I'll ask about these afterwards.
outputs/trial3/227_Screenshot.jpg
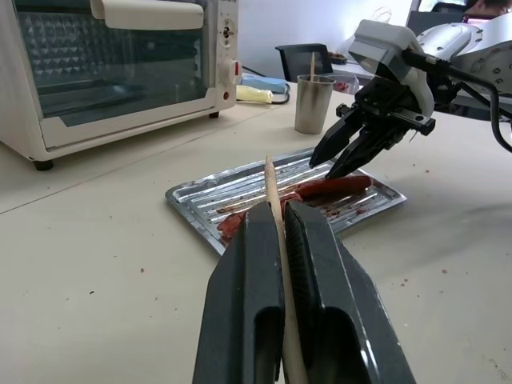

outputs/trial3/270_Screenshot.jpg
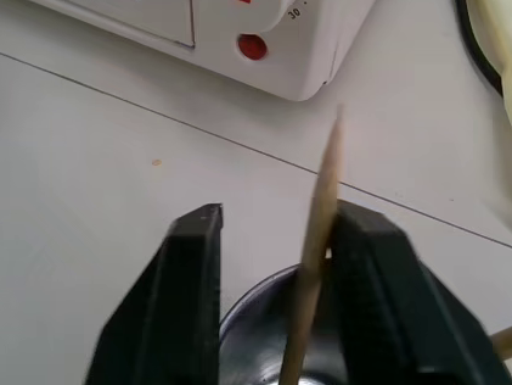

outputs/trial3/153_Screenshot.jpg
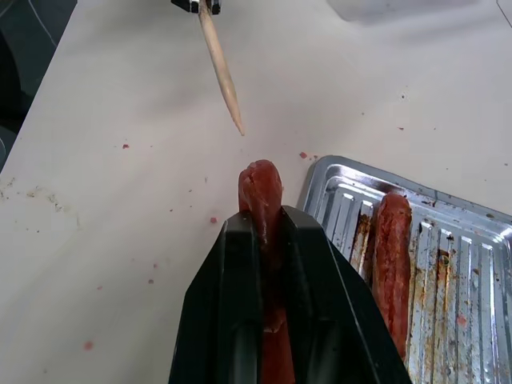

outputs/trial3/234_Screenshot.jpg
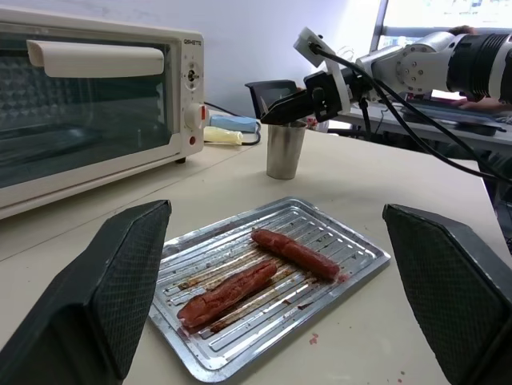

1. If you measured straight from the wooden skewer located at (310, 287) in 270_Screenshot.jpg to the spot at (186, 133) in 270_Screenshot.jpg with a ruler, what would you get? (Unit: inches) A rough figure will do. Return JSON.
{"answer_in": 6}
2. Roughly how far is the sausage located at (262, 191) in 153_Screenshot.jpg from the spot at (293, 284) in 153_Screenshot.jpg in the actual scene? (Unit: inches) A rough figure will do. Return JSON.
{"answer_in": 1}
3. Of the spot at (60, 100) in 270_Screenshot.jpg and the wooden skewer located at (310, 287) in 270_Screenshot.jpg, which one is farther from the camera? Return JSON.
{"answer": "spot at (60, 100) in 270_Screenshot.jpg"}
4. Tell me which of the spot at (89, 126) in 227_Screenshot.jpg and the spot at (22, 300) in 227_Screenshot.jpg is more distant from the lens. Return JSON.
{"answer": "spot at (89, 126) in 227_Screenshot.jpg"}
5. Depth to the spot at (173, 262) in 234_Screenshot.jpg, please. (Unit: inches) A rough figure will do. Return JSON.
{"answer_in": 11}
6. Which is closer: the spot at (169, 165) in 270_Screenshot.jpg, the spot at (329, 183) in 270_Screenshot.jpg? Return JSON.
{"answer": "spot at (329, 183) in 270_Screenshot.jpg"}
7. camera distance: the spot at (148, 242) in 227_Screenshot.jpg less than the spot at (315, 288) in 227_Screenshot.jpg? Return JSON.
{"answer": false}
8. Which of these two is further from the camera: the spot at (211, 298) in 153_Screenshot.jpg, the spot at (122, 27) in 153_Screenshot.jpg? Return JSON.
{"answer": "spot at (122, 27) in 153_Screenshot.jpg"}
